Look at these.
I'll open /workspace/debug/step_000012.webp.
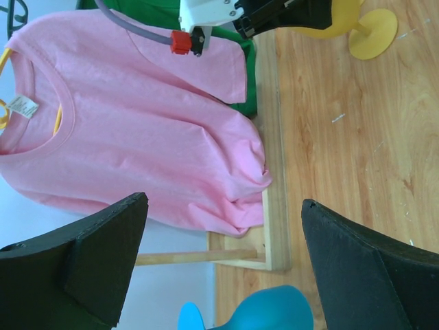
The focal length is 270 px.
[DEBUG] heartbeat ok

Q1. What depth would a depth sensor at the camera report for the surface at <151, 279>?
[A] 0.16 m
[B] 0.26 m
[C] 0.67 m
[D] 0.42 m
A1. C

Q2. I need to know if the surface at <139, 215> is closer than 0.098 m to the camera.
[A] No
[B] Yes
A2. A

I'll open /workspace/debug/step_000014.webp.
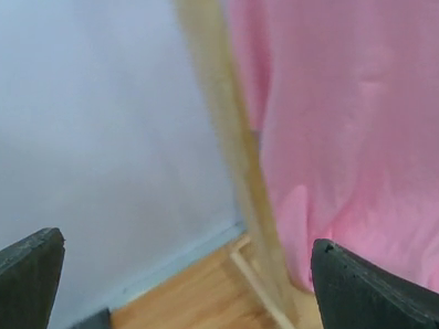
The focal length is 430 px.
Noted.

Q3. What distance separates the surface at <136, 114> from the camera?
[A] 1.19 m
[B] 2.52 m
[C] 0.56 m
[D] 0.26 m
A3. C

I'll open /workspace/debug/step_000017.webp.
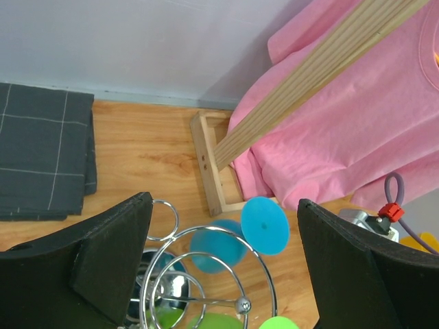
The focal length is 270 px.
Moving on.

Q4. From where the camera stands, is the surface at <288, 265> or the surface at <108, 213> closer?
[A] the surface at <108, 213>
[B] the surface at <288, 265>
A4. A

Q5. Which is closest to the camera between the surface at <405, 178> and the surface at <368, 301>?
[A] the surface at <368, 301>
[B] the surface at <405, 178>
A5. A

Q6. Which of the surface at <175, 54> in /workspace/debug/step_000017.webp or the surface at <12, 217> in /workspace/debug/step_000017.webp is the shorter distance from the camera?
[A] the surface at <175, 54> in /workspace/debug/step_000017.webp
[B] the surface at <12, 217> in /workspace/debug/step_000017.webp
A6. B

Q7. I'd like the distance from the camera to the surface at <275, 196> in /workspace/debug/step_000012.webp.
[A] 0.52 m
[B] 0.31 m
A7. A

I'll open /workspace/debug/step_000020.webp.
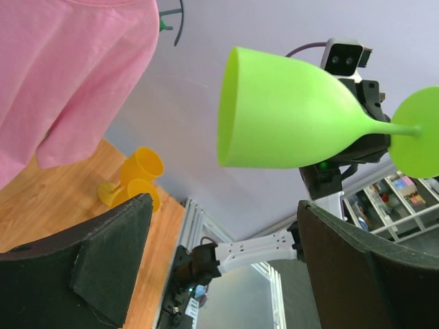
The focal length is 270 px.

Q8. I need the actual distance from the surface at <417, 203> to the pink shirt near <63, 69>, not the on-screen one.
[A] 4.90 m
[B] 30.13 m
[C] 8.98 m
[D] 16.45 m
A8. A

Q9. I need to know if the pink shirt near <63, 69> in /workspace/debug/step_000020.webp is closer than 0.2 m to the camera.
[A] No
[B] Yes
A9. A

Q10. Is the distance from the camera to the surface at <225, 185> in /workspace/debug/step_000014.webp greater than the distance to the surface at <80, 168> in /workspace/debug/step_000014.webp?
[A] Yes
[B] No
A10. A

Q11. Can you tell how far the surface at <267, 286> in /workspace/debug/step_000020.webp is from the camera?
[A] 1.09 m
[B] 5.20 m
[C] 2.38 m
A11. A

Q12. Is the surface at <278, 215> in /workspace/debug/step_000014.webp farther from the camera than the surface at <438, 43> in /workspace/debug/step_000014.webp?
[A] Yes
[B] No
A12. A

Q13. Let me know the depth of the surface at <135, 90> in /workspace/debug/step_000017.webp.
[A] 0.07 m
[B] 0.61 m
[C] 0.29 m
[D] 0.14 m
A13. B

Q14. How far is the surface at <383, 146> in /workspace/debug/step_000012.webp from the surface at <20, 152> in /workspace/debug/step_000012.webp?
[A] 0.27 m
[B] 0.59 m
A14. B

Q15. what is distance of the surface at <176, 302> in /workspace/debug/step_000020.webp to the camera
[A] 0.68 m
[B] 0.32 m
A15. A

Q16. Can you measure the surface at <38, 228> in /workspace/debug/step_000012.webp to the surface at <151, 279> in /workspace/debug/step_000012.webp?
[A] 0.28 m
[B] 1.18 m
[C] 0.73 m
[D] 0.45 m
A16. A

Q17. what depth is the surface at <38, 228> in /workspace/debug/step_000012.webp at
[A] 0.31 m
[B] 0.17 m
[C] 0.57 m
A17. C

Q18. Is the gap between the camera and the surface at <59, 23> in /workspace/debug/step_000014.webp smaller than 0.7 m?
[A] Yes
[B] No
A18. A

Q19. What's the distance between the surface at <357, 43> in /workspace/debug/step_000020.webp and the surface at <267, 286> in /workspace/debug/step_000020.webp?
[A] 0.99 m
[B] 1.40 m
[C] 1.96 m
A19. A

